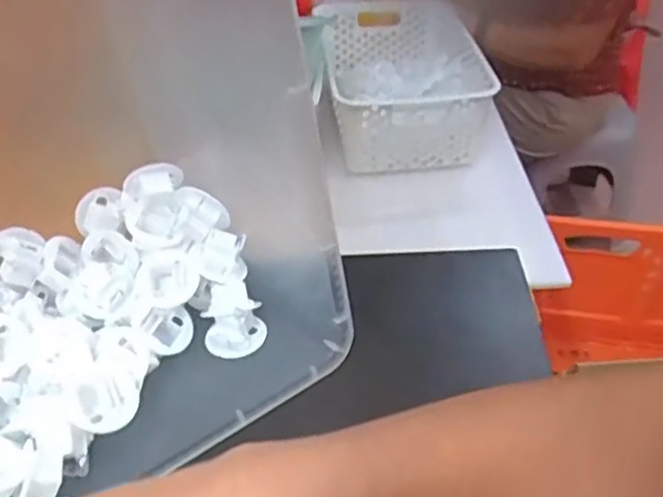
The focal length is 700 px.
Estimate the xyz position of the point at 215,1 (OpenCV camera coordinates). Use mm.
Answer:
(-52, -110, 332)

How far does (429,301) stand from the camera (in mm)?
413

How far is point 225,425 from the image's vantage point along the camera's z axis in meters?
0.345

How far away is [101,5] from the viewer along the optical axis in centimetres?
39.5

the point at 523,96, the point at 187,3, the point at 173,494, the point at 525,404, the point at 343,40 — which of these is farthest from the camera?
the point at 523,96

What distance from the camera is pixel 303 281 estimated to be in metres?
0.399

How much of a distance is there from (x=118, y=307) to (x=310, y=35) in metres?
0.556

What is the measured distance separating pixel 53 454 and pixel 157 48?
0.209 metres

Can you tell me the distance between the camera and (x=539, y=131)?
1411 mm

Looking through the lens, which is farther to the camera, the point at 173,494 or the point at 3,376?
the point at 3,376

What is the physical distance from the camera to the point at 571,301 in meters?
1.352

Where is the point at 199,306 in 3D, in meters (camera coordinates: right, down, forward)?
(-0.075, 0.033, 0.407)

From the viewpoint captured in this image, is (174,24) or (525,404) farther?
(174,24)

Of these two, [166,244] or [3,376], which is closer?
[3,376]

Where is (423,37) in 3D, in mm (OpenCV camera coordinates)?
(150, -337, 1162)

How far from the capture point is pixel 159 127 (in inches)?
16.28

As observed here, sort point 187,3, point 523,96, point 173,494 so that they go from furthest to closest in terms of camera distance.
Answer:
point 523,96 → point 187,3 → point 173,494

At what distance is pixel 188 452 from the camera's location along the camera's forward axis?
0.336 meters

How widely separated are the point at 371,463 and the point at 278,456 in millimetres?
30

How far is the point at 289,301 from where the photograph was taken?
1.306ft

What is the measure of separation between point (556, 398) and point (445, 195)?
641 millimetres

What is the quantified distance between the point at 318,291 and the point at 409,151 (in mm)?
574

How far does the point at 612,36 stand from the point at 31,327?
153.9 centimetres
